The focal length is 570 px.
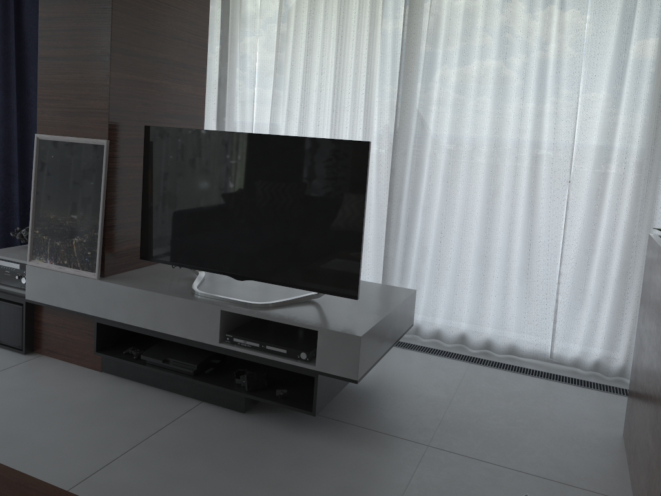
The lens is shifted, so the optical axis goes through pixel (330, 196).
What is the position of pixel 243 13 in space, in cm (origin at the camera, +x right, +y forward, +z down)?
(-64, 419, -135)

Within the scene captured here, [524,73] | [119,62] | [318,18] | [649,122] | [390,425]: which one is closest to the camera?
[390,425]

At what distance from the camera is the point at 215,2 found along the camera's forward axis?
4.32 metres

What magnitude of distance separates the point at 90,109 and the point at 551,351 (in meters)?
2.97

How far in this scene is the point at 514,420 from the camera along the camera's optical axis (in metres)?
2.76

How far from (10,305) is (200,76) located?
1680 millimetres

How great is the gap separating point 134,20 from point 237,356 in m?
1.76

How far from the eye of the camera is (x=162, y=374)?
2805mm

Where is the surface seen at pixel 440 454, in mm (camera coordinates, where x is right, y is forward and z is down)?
(465, 2410, 1087)

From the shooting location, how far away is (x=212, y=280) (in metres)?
3.01

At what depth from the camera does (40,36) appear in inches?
117

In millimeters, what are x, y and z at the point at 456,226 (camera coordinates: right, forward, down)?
(811, 3684, 189)

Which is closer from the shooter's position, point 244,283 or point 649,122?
point 244,283

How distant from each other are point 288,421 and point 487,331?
62.9 inches

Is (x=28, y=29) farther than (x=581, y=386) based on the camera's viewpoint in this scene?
Yes

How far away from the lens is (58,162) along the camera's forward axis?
297 centimetres

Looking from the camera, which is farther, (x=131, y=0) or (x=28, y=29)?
(x=28, y=29)

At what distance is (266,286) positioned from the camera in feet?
9.73

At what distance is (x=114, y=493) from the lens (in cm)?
201

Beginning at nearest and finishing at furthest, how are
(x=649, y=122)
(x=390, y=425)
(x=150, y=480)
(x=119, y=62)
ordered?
1. (x=150, y=480)
2. (x=390, y=425)
3. (x=119, y=62)
4. (x=649, y=122)

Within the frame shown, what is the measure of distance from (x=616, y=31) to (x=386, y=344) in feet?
7.26

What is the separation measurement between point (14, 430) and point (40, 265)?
92cm

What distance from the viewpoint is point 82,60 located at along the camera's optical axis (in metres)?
2.87
